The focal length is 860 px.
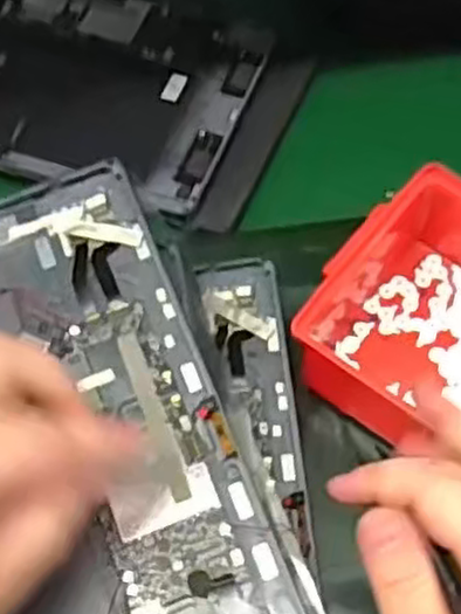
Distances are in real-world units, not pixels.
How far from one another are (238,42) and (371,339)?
225 mm

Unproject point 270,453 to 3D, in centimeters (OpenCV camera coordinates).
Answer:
(1.8, 6.7, 39.0)

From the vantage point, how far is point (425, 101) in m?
0.547

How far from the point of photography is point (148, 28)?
1.923ft

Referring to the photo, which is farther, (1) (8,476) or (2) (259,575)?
(2) (259,575)

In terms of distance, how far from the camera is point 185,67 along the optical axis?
0.567 m

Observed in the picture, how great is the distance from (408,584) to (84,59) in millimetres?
430

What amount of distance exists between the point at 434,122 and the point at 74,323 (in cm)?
28.7

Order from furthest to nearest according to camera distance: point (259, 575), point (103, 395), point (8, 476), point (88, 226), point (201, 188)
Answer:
point (201, 188) > point (88, 226) > point (103, 395) > point (259, 575) > point (8, 476)

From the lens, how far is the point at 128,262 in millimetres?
372

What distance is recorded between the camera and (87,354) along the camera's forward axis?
355 mm

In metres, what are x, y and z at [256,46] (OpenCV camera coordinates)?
(0.018, -0.162, 0.566)

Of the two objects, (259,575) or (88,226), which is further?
(88,226)

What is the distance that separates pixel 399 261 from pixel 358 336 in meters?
0.051

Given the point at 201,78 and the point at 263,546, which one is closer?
the point at 263,546

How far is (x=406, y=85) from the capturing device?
21.76 inches

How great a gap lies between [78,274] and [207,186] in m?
0.162

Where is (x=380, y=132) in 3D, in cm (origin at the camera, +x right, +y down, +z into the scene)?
(9.3, -10.6, 54.2)

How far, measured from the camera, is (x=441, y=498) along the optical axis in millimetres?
253

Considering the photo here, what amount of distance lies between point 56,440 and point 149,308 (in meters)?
0.104

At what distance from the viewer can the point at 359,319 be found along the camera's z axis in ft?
1.523

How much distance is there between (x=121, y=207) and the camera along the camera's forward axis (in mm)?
386

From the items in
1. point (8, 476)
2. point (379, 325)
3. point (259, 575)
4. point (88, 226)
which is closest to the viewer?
point (8, 476)
